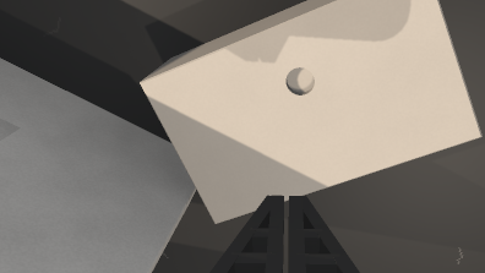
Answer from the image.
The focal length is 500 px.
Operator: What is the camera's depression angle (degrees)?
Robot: Around 65°
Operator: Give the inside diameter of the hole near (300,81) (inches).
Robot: Around 0.4 in
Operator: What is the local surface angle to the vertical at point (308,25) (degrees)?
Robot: Around 90°
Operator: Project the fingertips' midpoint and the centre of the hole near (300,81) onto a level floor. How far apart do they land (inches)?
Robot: Around 0.5 in
